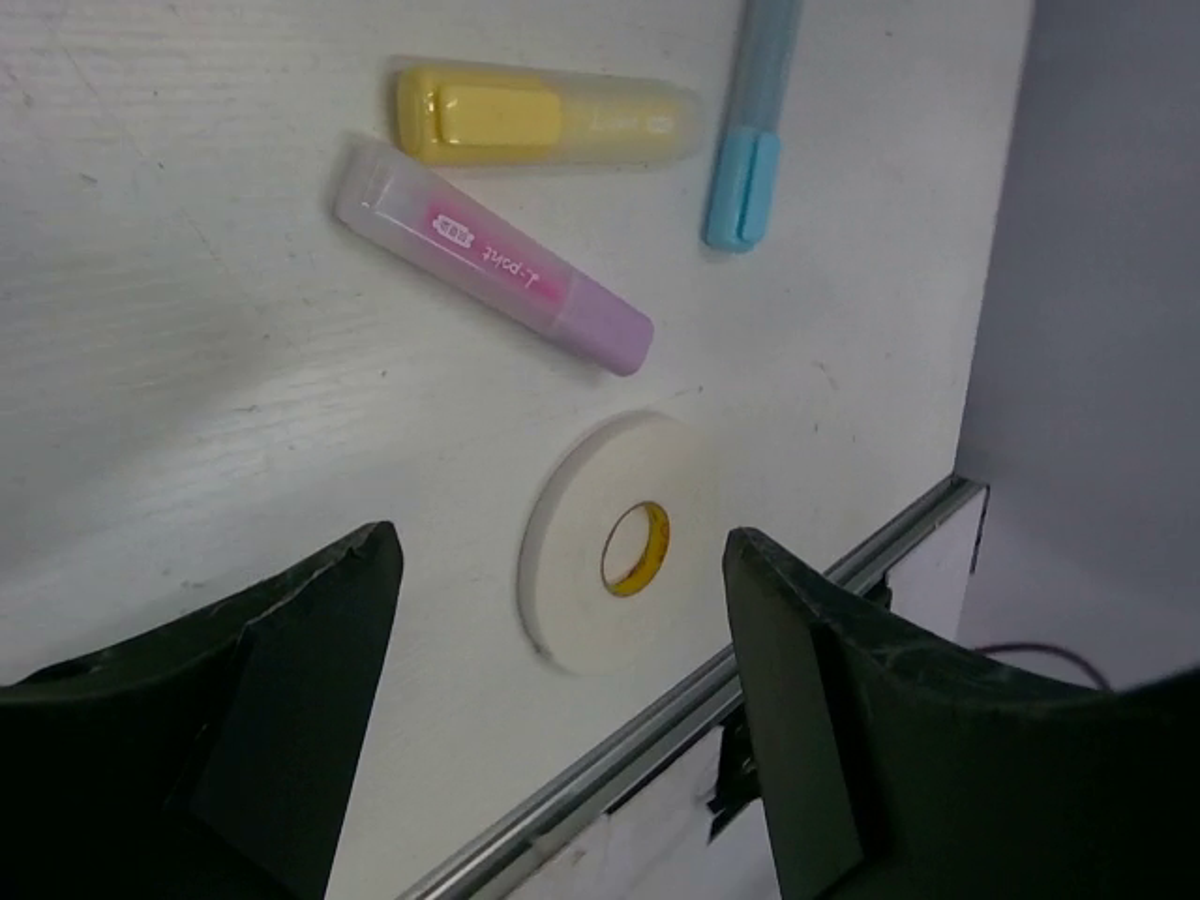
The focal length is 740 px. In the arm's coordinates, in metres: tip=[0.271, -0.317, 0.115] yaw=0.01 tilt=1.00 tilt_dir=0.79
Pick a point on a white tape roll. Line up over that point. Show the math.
White tape roll: pixel (640, 464)
Going straight down, the gripper lands at: (338, 465)
Error right in the picture ≈ 0.122 m
Error up in the picture ≈ -0.021 m
Picture right, in the arm's axes = (cos(yaw), sin(yaw)) = (cos(0.01), sin(0.01)) = (1.000, 0.010)
Picture up, in the arm's axes = (-sin(yaw), cos(yaw)) = (-0.010, 1.000)
Move = error right × picture right + error up × picture up = 0.122 × (1.000, 0.010) + (-0.021) × (-0.010, 1.000) = (0.122, -0.020) m
Goal = tip + move = (0.271, -0.317) + (0.122, -0.020) = (0.393, -0.337) m
Length of the move = √(0.122² + (-0.020)²) = 0.124 m
Lined up before moving (within 0.02 m)? 0.124 ≥ 0.02, so no
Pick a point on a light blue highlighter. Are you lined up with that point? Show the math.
Light blue highlighter: pixel (747, 160)
Going straight down, the gripper lands at: (338, 465)
Error right in the picture ≈ 0.162 m
Error up in the picture ≈ 0.094 m
Picture right, in the arm's axes = (cos(yaw), sin(yaw)) = (cos(0.01), sin(0.01)) = (1.000, 0.010)
Picture up, in the arm's axes = (-sin(yaw), cos(yaw)) = (-0.010, 1.000)
Move = error right × picture right + error up × picture up = 0.162 × (1.000, 0.010) + 0.094 × (-0.010, 1.000) = (0.161, 0.096) m
Goal = tip + move = (0.271, -0.317) + (0.161, 0.096) = (0.432, -0.221) m
Length of the move = √(0.161² + 0.096²) = 0.187 m
Lined up (within 0.02 m)? 0.187 ≥ 0.02, so no
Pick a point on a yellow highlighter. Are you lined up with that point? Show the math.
Yellow highlighter: pixel (464, 113)
Going straight down, the gripper lands at: (338, 465)
Error right in the picture ≈ 0.028 m
Error up in the picture ≈ 0.093 m
Picture right, in the arm's axes = (cos(yaw), sin(yaw)) = (cos(0.01), sin(0.01)) = (1.000, 0.010)
Picture up, in the arm's axes = (-sin(yaw), cos(yaw)) = (-0.010, 1.000)
Move = error right × picture right + error up × picture up = 0.028 × (1.000, 0.010) + 0.093 × (-0.010, 1.000) = (0.027, 0.093) m
Goal = tip + move = (0.271, -0.317) + (0.027, 0.093) = (0.298, -0.224) m
Length of the move = √(0.027² + 0.093²) = 0.097 m
Lined up (within 0.02 m)? 0.097 ≥ 0.02, so no
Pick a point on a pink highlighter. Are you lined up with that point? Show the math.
Pink highlighter: pixel (394, 201)
Going straight down, the gripper lands at: (338, 465)
Error right in the picture ≈ 0.012 m
Error up in the picture ≈ 0.071 m
Picture right, in the arm's axes = (cos(yaw), sin(yaw)) = (cos(0.01), sin(0.01)) = (1.000, 0.010)
Picture up, in the arm's axes = (-sin(yaw), cos(yaw)) = (-0.010, 1.000)
Move = error right × picture right + error up × picture up = 0.012 × (1.000, 0.010) + 0.071 × (-0.010, 1.000) = (0.011, 0.071) m
Goal = tip + move = (0.271, -0.317) + (0.011, 0.071) = (0.282, -0.246) m
Length of the move = √(0.011² + 0.071²) = 0.072 m
Lined up (within 0.02 m)? 0.072 ≥ 0.02, so no
